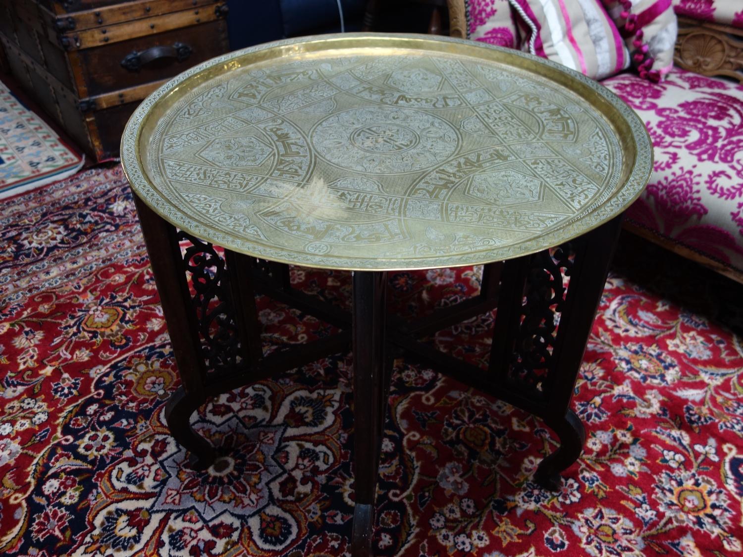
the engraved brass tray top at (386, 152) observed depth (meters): 1.09
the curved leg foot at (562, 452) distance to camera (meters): 1.19
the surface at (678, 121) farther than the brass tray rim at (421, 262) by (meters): 0.62
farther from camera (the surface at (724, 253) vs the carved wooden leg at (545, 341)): surface at (724, 253)
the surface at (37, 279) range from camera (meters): 1.59
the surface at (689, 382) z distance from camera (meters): 1.40
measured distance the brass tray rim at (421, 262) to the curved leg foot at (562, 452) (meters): 0.42
